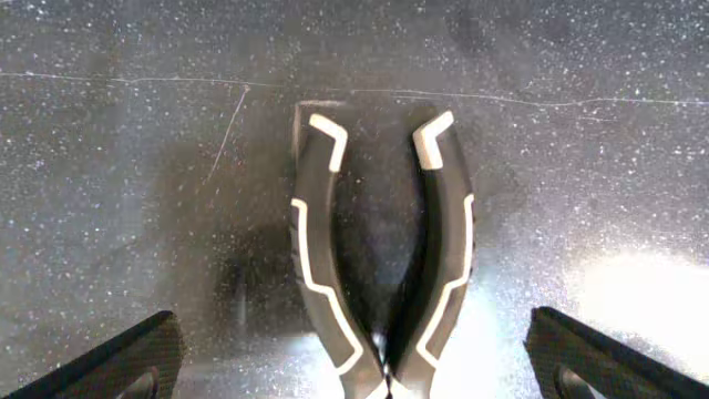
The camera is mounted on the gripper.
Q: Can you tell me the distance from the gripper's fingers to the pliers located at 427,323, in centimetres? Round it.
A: roughly 3 cm
